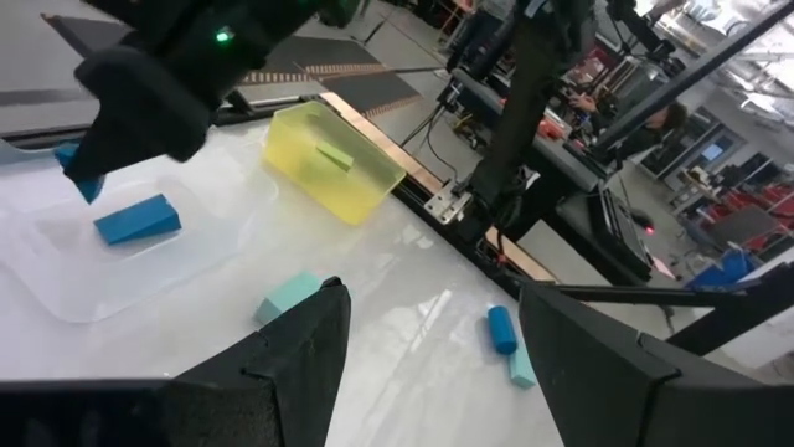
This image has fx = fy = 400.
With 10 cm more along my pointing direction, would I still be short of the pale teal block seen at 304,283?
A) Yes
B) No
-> A)
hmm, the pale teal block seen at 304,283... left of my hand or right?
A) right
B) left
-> B)
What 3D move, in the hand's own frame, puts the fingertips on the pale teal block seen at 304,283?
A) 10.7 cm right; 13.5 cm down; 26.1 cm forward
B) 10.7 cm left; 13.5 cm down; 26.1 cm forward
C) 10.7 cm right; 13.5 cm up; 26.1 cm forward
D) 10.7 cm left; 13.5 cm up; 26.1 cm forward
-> B)
